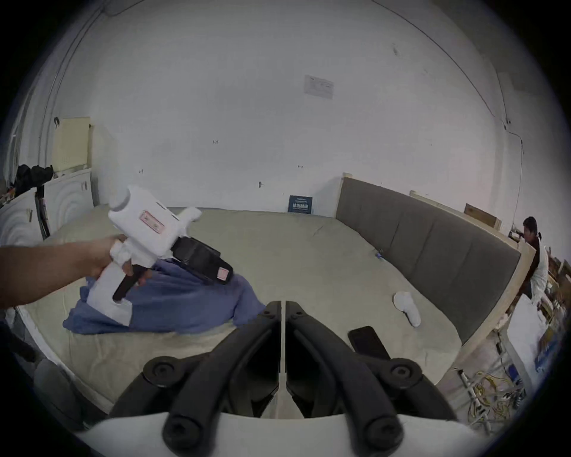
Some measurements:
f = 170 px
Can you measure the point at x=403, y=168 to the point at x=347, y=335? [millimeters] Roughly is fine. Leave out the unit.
1569

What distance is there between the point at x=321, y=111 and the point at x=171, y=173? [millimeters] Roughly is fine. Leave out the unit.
1191

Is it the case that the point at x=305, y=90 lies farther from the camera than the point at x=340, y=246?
yep

